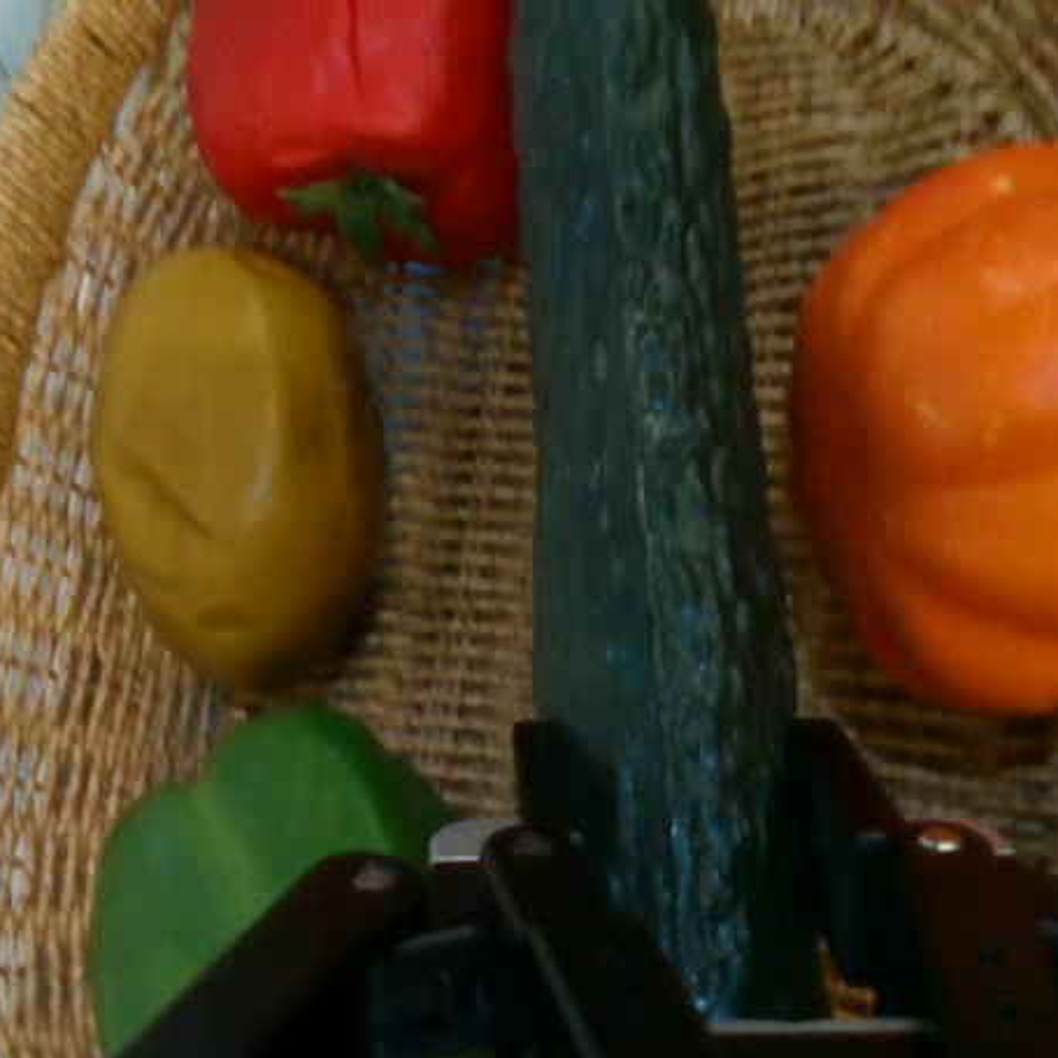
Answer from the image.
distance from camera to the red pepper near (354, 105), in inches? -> About 10.5in.
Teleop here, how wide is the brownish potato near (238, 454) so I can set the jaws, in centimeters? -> Somewhere near 5.9cm.
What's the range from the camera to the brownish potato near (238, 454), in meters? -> 0.266m or so.
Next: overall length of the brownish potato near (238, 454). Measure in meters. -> around 0.089m
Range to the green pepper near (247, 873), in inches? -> The depth is 9.1in.
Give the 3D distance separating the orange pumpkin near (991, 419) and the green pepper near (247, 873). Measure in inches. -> Somewhere around 5.2in.
